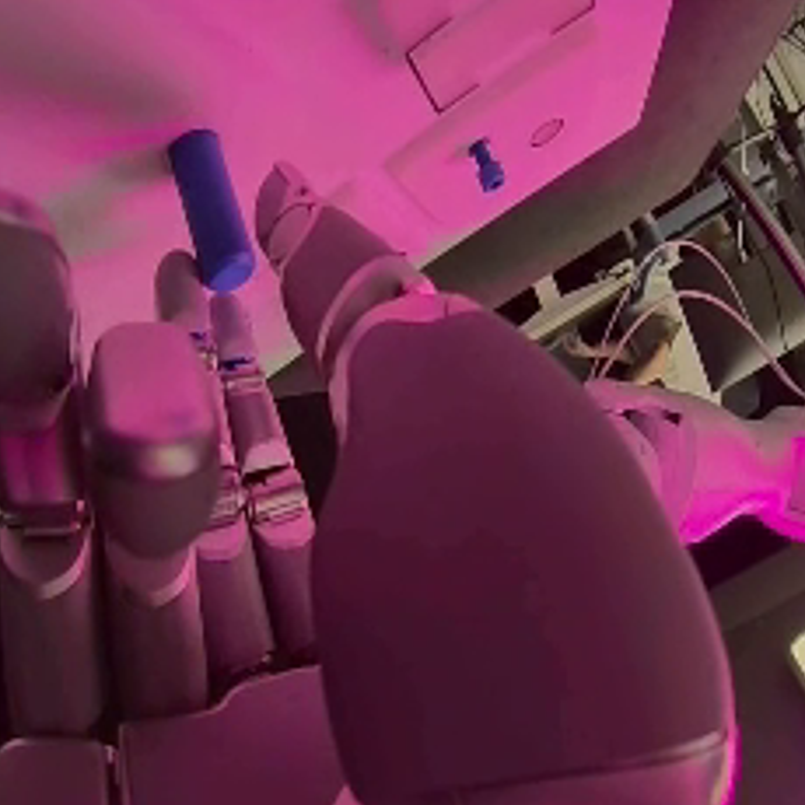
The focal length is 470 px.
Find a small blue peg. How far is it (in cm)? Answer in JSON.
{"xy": [215, 208], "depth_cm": 12.5}
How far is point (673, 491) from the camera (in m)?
0.336
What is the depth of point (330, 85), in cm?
15.5
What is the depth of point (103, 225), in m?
0.155
